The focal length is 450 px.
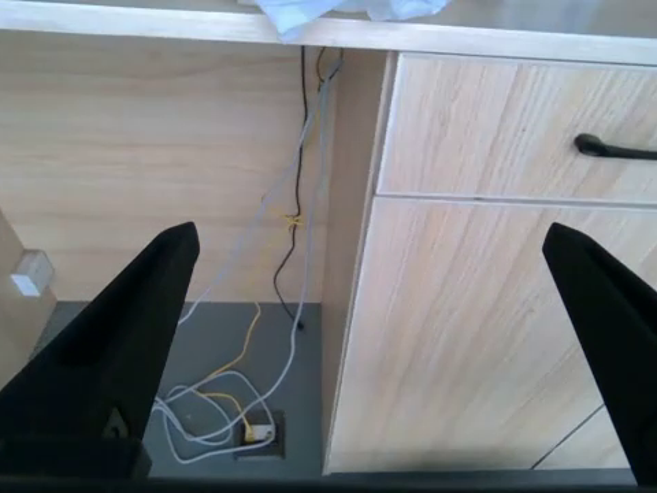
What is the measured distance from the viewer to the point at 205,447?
1047 millimetres

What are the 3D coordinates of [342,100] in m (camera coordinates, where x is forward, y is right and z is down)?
(0.664, 0.023, -0.207)

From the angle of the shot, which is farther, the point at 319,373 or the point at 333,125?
the point at 319,373

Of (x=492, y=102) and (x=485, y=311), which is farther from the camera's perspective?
(x=485, y=311)

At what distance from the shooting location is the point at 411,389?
2.193 ft

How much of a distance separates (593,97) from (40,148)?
987 mm

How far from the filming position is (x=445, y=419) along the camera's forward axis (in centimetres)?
74.9

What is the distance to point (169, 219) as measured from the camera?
1086mm

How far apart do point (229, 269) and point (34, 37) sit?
2.050 feet

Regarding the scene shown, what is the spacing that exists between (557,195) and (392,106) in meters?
0.176

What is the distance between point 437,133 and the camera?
1.155 ft

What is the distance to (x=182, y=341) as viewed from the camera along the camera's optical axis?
3.989ft

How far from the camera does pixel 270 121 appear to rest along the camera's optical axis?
2.973 feet

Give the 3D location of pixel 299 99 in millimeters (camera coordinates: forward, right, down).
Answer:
(871, -52, -274)

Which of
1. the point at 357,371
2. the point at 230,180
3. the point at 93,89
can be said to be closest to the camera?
the point at 357,371

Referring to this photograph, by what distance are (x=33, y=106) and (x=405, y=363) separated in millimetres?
822

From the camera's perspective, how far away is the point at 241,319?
1252 millimetres

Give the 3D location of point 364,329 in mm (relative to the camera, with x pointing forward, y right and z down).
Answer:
(548, 45, 99)

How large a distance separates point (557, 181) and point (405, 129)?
0.478 ft

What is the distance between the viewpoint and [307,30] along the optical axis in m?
0.292

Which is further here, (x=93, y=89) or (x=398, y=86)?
(x=93, y=89)

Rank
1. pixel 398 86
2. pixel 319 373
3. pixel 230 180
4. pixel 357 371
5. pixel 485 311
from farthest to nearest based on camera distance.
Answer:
pixel 319 373 → pixel 230 180 → pixel 357 371 → pixel 485 311 → pixel 398 86

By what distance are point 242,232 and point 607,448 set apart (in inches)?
34.94
